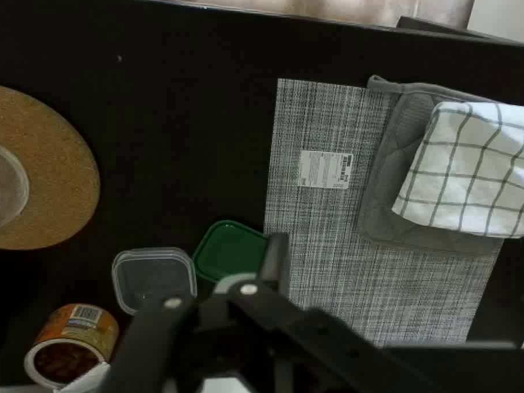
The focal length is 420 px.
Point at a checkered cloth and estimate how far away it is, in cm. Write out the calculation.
Pixel: (505, 155)
Edge pixels: (488, 236), (512, 105)
Apparent size = sqrt((512 - 488)^2 + (236 - 105)^2) = 133 px
Physical size ≈ 16.1 cm
Depth = focal length * physical size / apparent size = 420 * 16.1 / 133 = 50.8 cm
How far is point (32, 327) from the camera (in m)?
0.536
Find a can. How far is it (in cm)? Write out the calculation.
Pixel: (74, 343)
Edge pixels: (52, 313), (85, 372)
Apparent size = sqrt((85 - 52)^2 + (372 - 313)^2) = 68 px
Physical size ≈ 8.3 cm
Depth = focal length * physical size / apparent size = 420 * 8.3 / 68 = 51.3 cm
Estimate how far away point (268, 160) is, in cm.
47.3
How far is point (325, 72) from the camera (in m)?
0.434
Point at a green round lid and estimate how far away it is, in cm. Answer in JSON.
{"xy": [229, 251], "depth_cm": 51.8}
